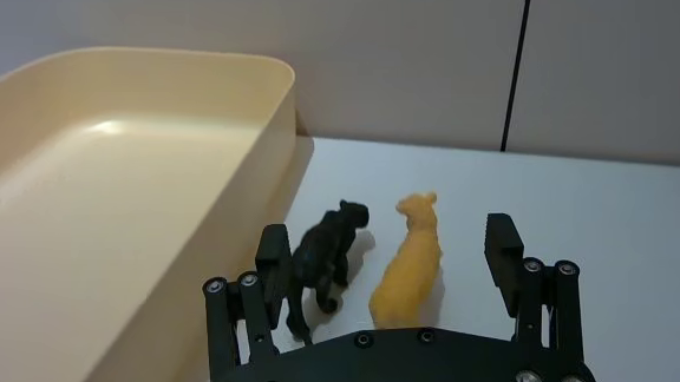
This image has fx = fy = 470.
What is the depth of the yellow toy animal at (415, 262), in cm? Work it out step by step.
True size: about 2.7 cm
Edge pixels: (394, 257), (439, 269)
Size in the image = sqrt((439 - 394)^2 + (269 - 257)^2) = 47 px
Distance from the camera = focal length * true size / size in the image = 470 * 2.7 / 47 = 27.0 cm
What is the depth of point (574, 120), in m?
0.44
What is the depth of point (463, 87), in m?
0.43
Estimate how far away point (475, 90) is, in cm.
43.3
